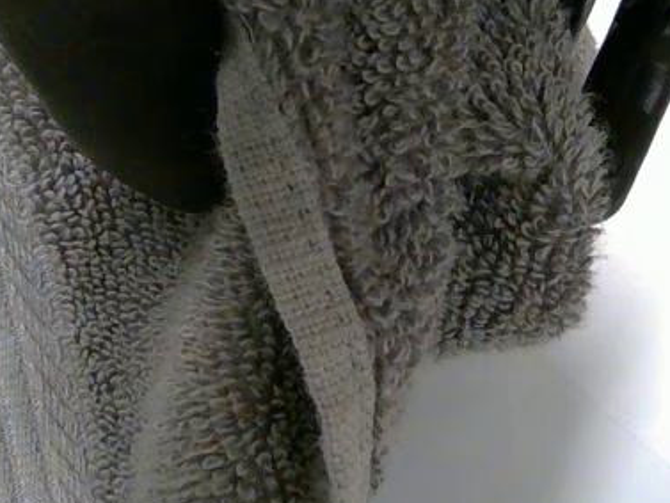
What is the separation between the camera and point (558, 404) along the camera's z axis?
0.174m

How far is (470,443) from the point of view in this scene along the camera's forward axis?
0.162 m

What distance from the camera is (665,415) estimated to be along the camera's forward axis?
0.180 metres

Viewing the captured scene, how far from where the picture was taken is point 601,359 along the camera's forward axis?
0.621 feet

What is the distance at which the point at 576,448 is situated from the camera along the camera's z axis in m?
0.166

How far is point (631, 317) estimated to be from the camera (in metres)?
0.206

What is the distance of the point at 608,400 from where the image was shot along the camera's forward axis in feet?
0.588

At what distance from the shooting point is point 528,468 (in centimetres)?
15.9

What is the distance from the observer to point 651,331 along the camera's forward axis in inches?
8.00
